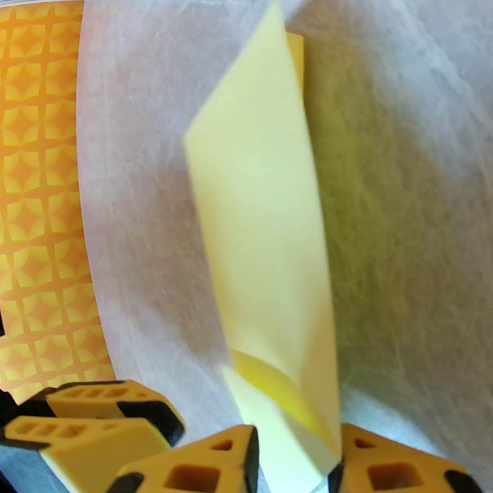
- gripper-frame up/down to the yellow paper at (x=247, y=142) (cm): up by 6
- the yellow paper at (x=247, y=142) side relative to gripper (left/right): left
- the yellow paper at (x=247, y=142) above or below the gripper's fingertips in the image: above
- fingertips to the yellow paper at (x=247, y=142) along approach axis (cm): 6
